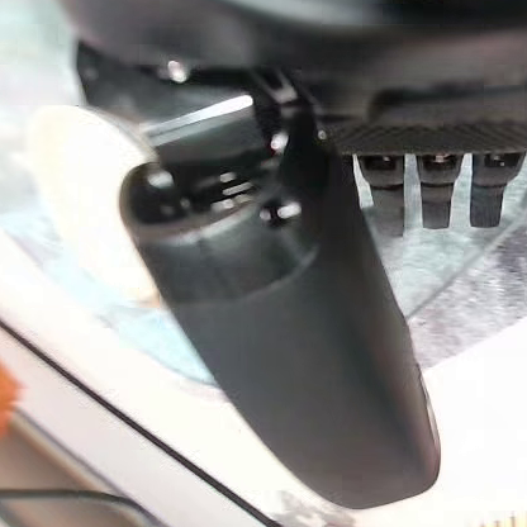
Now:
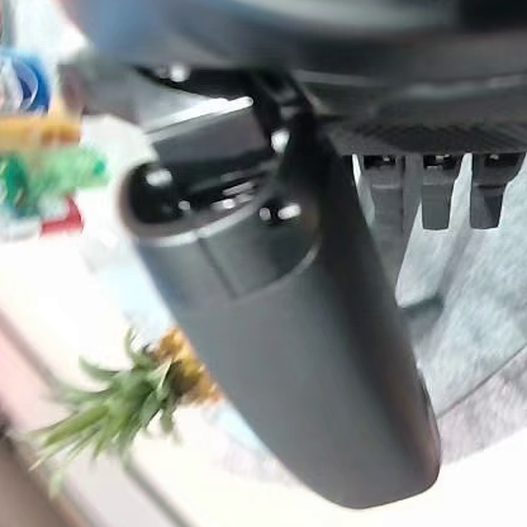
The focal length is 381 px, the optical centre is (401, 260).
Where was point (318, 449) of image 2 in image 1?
on the gripper
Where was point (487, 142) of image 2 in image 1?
on the gripper
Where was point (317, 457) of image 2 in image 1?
on the gripper
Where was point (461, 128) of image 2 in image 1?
on the gripper
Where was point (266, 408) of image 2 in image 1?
on the gripper
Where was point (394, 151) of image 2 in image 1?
on the gripper
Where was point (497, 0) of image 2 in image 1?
on the gripper
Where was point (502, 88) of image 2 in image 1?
on the gripper
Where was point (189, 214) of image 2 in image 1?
on the gripper
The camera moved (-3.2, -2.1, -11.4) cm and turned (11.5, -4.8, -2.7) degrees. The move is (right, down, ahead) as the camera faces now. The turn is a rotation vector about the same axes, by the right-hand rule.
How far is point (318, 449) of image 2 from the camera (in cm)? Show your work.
Same point in image 1: it moves with the camera, so can't triangulate
Depth by eye ≈ 7.0 cm
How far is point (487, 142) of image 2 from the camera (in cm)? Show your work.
Same point in image 1: it moves with the camera, so can't triangulate
Depth by eye ≈ 7.0 cm
